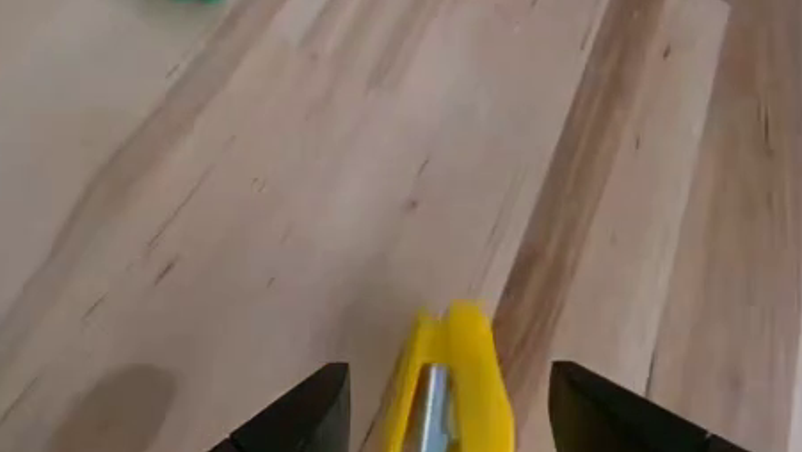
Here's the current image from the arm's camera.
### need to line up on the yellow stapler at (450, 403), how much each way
0.1 cm to the left, 0.8 cm down.

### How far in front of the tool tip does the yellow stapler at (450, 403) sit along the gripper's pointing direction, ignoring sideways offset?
0.7 cm.

